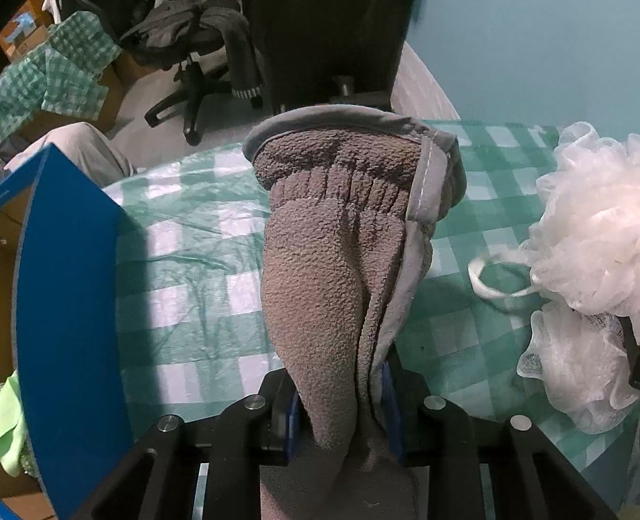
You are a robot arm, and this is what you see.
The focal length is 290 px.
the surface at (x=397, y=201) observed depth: 3.7 in.
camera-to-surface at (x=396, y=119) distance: 3.5 in.
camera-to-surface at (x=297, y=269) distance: 3.5 in.
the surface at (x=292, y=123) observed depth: 3.7 in.
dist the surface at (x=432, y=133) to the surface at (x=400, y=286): 2.2 in.
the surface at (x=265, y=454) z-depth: 2.5 in.
